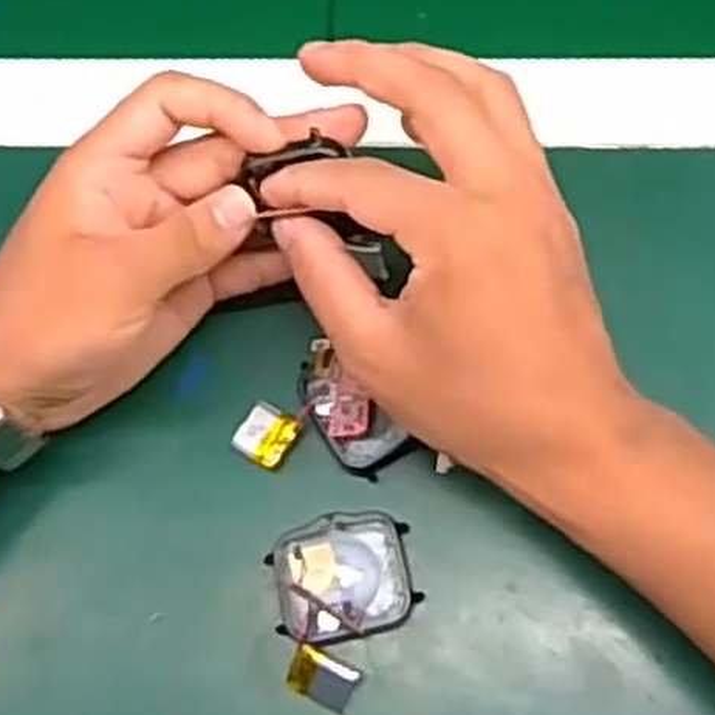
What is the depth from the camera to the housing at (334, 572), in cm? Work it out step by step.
Edges: (277, 624), (423, 593)
True span across the view ≈ 5.0 cm
Apparent span = √((423 − 277)² + (624 − 593)²) = 149 px
Focal length ≈ 1090 px
Depth = focal length × true span / apparent span = 1090 × 5.0 / 149 = 36.6 cm
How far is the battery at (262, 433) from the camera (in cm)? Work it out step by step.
Edges: (287, 412), (254, 465)
True span across the view ≈ 2.2 cm
Apparent span = √((287 − 254)² + (465 − 412)²) = 62 px
Depth = focal length × true span / apparent span = 1090 × 2.2 / 62 = 38.7 cm
